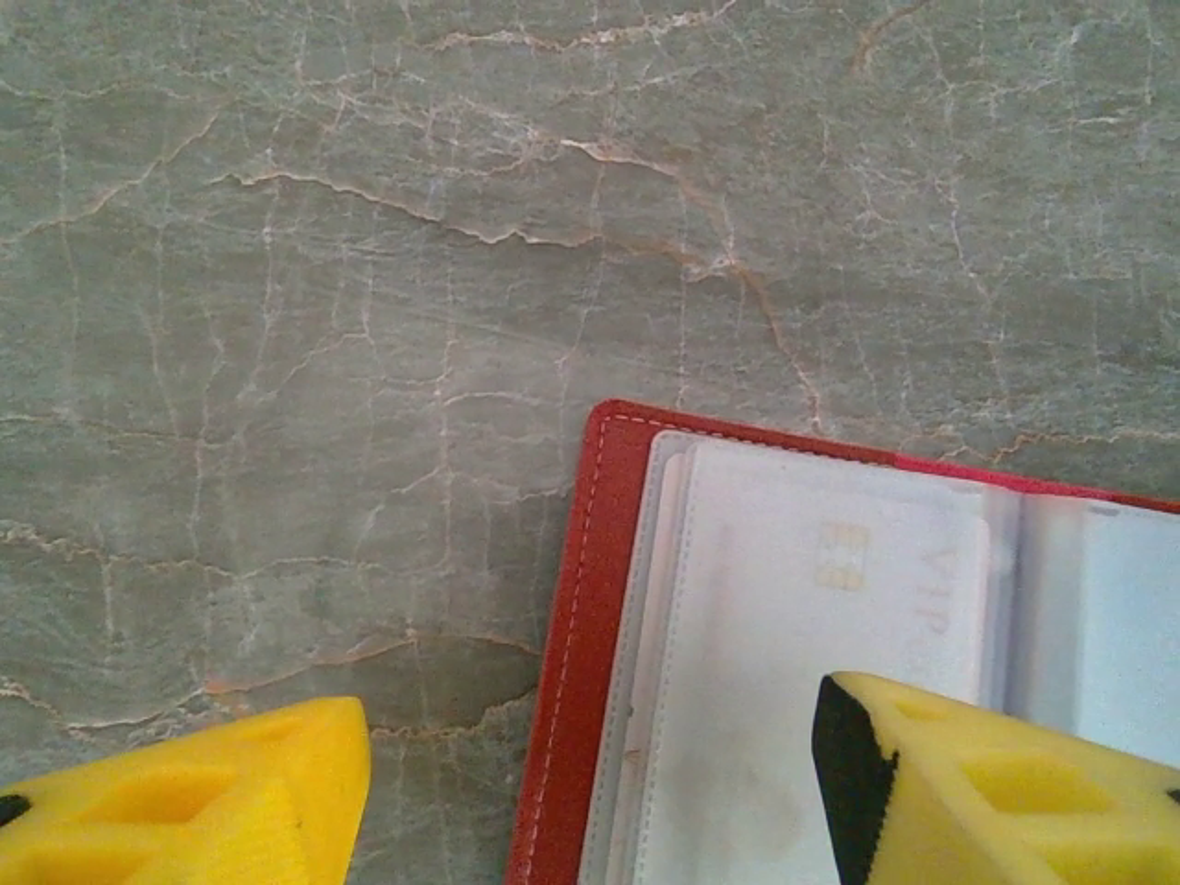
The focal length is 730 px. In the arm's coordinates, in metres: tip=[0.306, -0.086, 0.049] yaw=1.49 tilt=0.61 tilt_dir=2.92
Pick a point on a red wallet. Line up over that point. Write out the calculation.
Red wallet: at (574, 625)
Where the gripper would land: (575, 670)
Error right in the picture ~ 0.000 m
Error up in the picture ~ 0.008 m
Picture right, in the arm's axes = (cos(yaw), sin(yaw)) = (cos(1.49), sin(1.49)) = (0.081, 0.997)
Picture up, in the arm's axes = (-sin(yaw), cos(yaw)) = (-0.997, 0.081)
Move = error right * picture right + error up * picture up = 0.000 * (0.081, 0.997) + 0.008 * (-0.997, 0.081) = (-0.008, 0.001) m
Goal = tip + move = (0.306, -0.086) + (-0.008, 0.001) = (0.298, -0.085) m
Distance to move = sqrt((-0.008)**2 + 0.001**2) = 0.008 m
Lined up before the move (within 0.02 m)? 0.008 < 0.02, so yes
